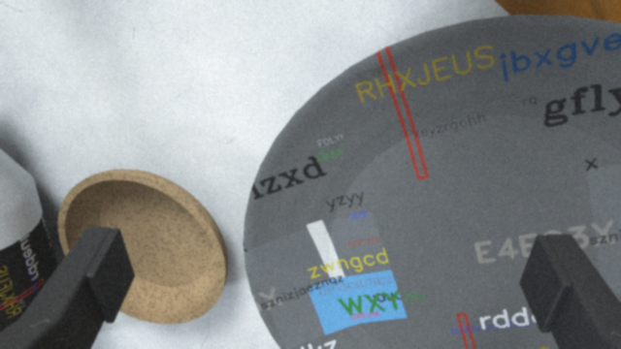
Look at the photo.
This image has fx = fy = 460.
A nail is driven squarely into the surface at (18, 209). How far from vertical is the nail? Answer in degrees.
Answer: 87 degrees
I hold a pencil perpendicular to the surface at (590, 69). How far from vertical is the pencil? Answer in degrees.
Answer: 21 degrees
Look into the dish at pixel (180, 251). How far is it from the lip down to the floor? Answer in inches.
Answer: 0.5 inches
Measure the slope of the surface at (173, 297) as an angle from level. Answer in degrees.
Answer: 44 degrees
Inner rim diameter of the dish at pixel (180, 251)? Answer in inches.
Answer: 2.8 inches
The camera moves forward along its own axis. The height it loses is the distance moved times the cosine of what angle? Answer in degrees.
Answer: 29 degrees
